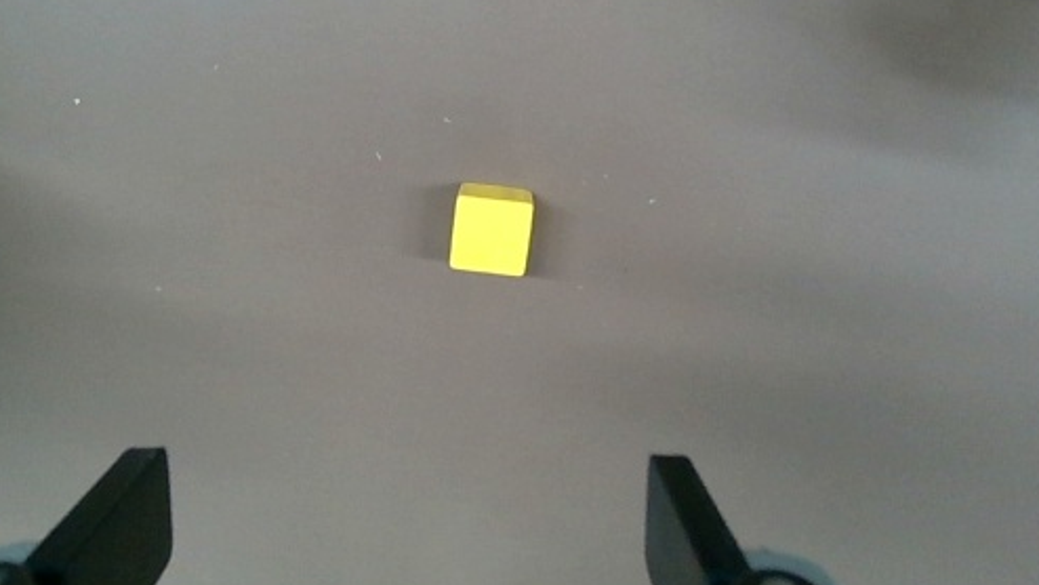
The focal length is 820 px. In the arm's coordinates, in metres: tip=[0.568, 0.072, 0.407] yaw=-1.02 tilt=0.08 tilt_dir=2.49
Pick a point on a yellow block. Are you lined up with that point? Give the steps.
Yellow block: pixel (495, 215)
Spot straight below the gripper: (491, 178)
Gap right in the image ≈ 0.003 m
Gap up in the image ≈ -0.017 m
Image right, in the arm's axes = (cos(yaw), sin(yaw)) = (cos(-1.02), sin(-1.02)) = (0.523, -0.852)
Image up, in the arm's axes = (-sin(yaw), cos(yaw)) = (0.852, 0.523)
Move = gap right * image right + gap up * image up = 0.003 * (0.523, -0.852) + (-0.017) * (0.852, 0.523) = (-0.013, -0.011) m
Goal = tip + move = (0.568, 0.072) + (-0.013, -0.011) = (0.555, 0.061) m
Length of the move = sqrt((-0.013)^2 + (-0.011)^2) = 0.017 m
Lined up (within 0.02 m)? 0.017 < 0.02, so yes
